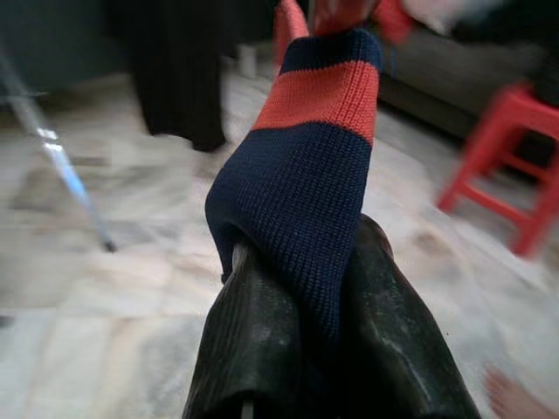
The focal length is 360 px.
Report the depth value at the surface at (407, 287). Report lengths in meters.
=> 0.063 meters
What's the camera depth reading for the surface at (112, 378)? Report lengths in meters.
=> 0.806 meters
Which of the surface at (356, 110) and the surface at (3, 287) is at the greater distance from the camera?
=> The surface at (3, 287)
Work out how far the surface at (340, 290) is from the camera's viewpoint. Report lengths in meters.
=> 0.062 meters
How far is the surface at (78, 377) from where the picture was taken? Report lengths in meters.
=> 0.807 meters
the depth at the surface at (31, 317)? Report lengths in meters.
=> 0.887 meters
